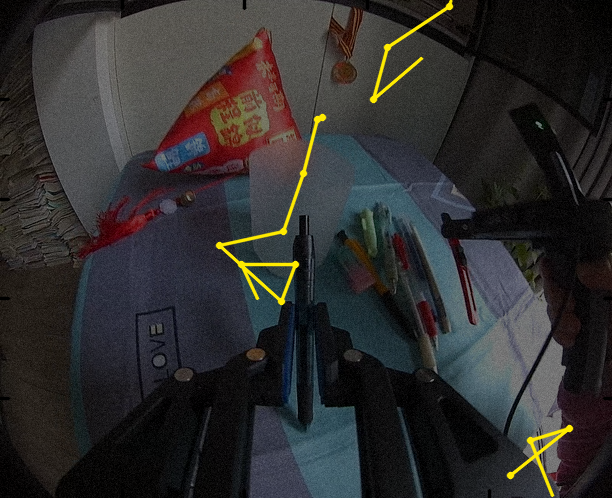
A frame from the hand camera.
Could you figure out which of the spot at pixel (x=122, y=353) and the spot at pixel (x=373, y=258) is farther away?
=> the spot at pixel (x=373, y=258)
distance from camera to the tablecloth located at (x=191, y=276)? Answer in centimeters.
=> about 19.1 cm
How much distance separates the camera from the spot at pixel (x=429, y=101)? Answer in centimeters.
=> about 59.0 cm
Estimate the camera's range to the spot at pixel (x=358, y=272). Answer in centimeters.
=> about 20.8 cm
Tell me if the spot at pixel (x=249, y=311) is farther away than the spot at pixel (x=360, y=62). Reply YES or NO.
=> NO
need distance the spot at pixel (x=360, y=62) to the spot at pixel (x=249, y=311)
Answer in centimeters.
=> about 63.9 cm
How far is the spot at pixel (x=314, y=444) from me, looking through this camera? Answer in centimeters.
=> about 12.0 cm
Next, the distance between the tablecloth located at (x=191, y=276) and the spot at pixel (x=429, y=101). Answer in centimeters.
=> about 83.3 cm
